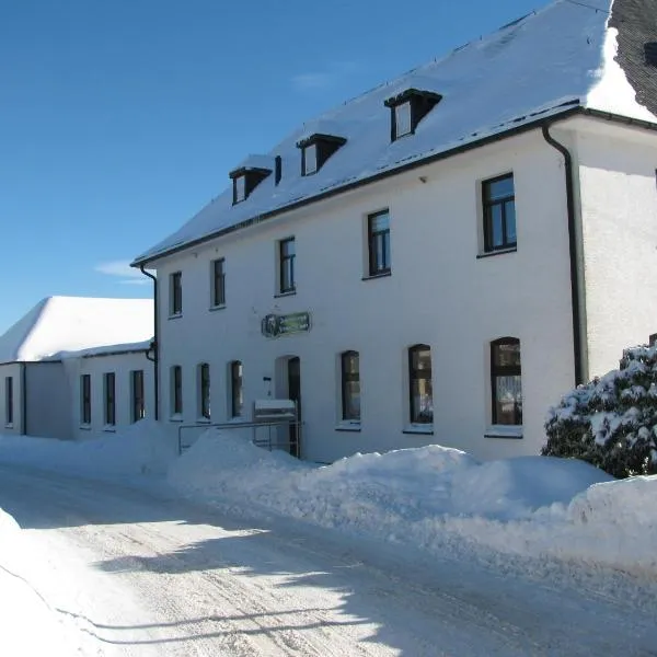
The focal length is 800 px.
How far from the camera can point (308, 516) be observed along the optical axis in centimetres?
1023

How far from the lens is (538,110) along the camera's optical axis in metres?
12.3

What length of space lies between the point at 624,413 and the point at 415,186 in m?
7.29

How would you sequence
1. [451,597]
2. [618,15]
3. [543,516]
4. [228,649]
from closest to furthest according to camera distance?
[228,649], [451,597], [543,516], [618,15]

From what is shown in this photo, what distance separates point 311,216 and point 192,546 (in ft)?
34.8

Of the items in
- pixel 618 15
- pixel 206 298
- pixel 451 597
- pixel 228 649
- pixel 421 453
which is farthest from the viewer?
pixel 206 298

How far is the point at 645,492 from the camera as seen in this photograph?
697cm

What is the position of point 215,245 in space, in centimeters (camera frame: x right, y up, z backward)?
(-313, 229, -2211)

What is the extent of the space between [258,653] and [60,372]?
29.0 meters

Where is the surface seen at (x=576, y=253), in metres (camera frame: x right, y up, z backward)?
(3.81, 1.15, -12.29)

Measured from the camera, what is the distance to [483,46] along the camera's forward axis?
18.2 metres

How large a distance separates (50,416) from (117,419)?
505 cm

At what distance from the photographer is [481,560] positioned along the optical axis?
7.59 metres

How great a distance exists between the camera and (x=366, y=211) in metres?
16.5

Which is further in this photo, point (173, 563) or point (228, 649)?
point (173, 563)

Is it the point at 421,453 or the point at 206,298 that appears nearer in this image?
the point at 421,453

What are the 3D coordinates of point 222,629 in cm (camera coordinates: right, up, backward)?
(-79, -225, -599)

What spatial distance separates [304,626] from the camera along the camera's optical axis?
595 cm

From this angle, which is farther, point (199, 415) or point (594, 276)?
point (199, 415)

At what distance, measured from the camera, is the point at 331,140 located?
64.4ft

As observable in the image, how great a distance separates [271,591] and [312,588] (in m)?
0.36

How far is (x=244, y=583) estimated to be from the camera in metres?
7.25

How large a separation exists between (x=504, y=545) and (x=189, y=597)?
3.04 metres
